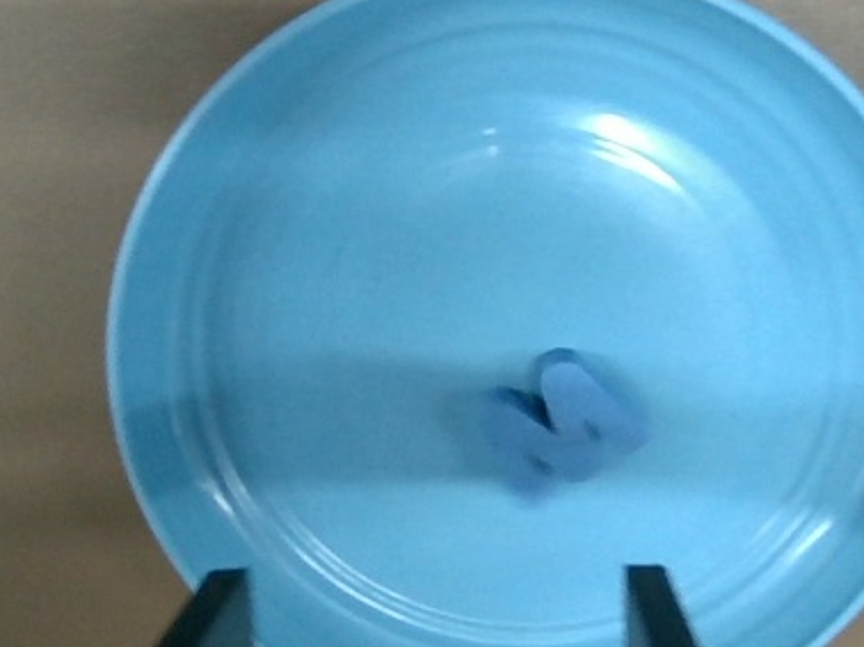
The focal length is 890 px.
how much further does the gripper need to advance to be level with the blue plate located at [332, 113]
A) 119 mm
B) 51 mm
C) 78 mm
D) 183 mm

B

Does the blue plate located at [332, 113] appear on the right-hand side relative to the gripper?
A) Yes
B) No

B

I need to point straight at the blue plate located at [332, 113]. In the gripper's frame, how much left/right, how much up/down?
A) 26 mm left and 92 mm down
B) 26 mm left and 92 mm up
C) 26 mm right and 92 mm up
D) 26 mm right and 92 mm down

B

